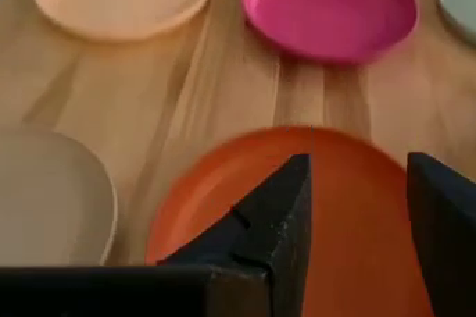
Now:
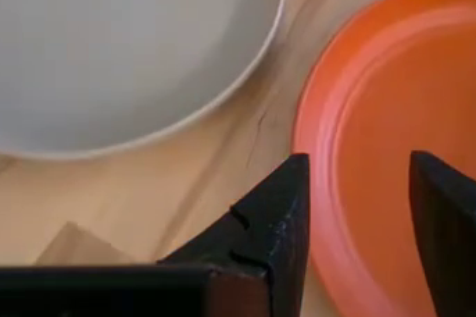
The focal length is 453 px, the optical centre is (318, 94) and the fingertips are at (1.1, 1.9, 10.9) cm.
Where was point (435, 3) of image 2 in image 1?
[225, 161]
